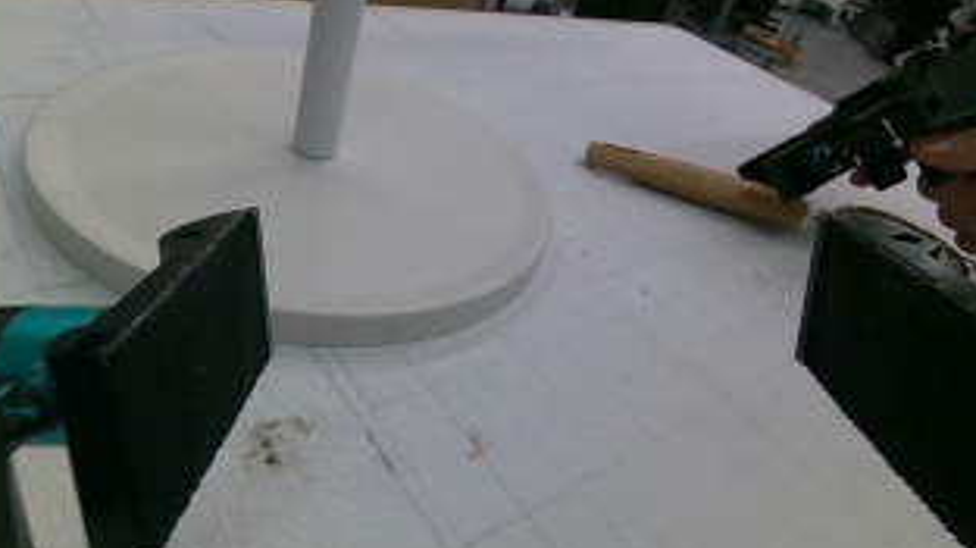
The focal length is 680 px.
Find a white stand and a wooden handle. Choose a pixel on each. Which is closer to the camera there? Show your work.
White stand: pixel (276, 195), depth ≈ 25.9 cm
Wooden handle: pixel (692, 180), depth ≈ 37.9 cm
Comparison: 25.9 < 37.9
Closer: white stand
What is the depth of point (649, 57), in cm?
65.7
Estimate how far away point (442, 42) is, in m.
0.519
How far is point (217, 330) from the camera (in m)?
0.083
